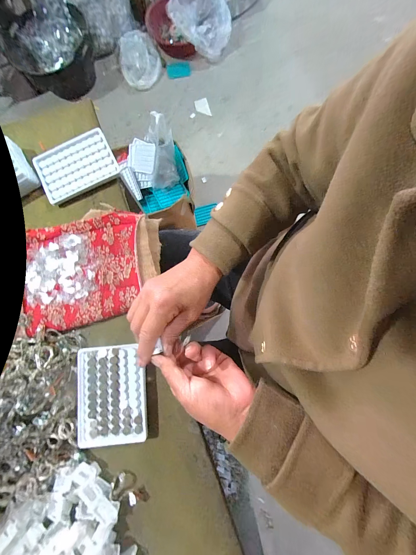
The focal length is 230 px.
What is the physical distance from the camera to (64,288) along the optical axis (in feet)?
1.164

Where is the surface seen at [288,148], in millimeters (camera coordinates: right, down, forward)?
(99, -158, 280)

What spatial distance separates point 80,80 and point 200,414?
1.640 meters

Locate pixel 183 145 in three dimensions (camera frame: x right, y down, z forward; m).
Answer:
(-0.129, -0.695, 1.212)

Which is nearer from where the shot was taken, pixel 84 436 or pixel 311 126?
pixel 311 126

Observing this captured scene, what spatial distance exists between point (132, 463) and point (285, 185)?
16.94 inches

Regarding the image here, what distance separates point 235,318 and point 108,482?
0.297 m

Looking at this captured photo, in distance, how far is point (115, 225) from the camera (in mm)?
367

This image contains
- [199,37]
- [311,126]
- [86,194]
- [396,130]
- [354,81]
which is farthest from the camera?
[199,37]

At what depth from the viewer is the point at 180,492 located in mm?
315

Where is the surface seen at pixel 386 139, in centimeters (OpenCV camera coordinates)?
(11.0, -8.5, 14.2)

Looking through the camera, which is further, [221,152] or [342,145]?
[221,152]

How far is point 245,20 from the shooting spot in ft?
4.230

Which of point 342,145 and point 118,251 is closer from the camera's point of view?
point 342,145

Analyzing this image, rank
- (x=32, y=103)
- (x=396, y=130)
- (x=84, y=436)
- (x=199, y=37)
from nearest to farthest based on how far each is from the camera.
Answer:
(x=396, y=130) → (x=84, y=436) → (x=199, y=37) → (x=32, y=103)

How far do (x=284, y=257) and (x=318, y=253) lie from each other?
82 millimetres

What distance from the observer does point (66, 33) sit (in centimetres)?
107.3

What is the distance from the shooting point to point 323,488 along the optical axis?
0.208 metres

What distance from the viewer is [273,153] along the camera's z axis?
0.287 meters

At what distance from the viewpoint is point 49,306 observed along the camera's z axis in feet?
1.139

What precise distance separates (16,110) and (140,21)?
0.874 m

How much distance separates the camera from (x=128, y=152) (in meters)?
0.864

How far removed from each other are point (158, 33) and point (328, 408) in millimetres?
1837
